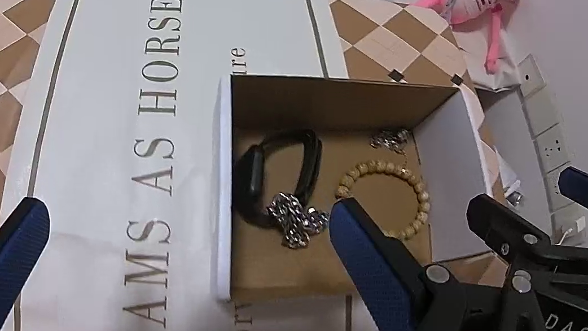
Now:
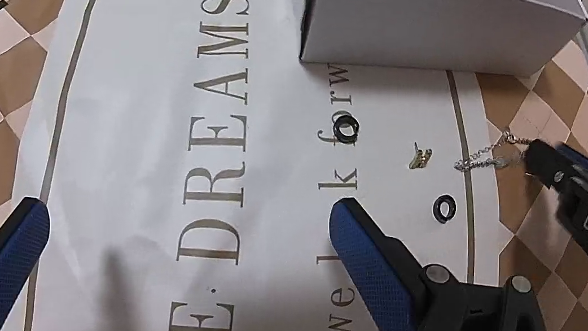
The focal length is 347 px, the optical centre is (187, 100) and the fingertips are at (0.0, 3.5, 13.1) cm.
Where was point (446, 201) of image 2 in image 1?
out of view
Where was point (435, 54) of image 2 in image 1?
[338, 281]
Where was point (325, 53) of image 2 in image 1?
[233, 288]
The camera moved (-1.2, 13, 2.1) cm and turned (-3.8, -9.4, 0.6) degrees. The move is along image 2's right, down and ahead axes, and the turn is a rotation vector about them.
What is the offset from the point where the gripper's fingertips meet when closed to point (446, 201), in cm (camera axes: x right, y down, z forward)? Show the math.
Same point in image 1: out of view, so can't triangulate
Estimated depth ≈ 13.5 cm
Right of the camera ≈ 13.2 cm
Down from the camera ≈ 5.2 cm
Offset = (right, down, depth) - fingertips = (13.2, 5.2, 13.5) - (0.0, 3.5, 13.1) = (13.2, 1.7, 0.4) cm
Between the fingers? no
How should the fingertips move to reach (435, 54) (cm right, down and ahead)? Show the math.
Same point in image 1: (338, 281)
Lens distortion: too large to triangulate
Estimated depth ≈ 15.1 cm
Right of the camera ≈ 13.4 cm
Down from the camera ≈ -2.5 cm
Offset = (right, down, depth) - fingertips = (13.4, -2.5, 15.1) - (0.0, 3.5, 13.1) = (13.4, -6.0, 2.0) cm
Between the fingers? no
